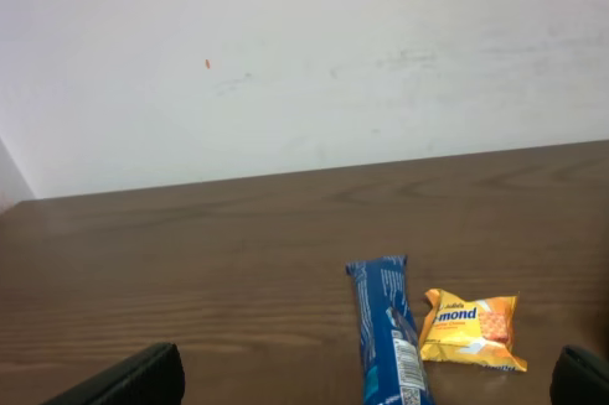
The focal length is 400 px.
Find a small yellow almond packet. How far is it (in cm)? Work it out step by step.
Position in the image: (466, 330)
Edge pixels: (424, 325), (512, 333)
Apparent size = sqrt((512 - 424)^2 + (333 - 325)^2) = 88 px
Actual size ≈ 6.1 cm
Depth = focal length * actual size / apparent size = 400 * 6.1 / 88 = 27.7 cm
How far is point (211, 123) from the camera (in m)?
0.59
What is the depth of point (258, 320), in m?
0.35
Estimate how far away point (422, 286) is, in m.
0.36
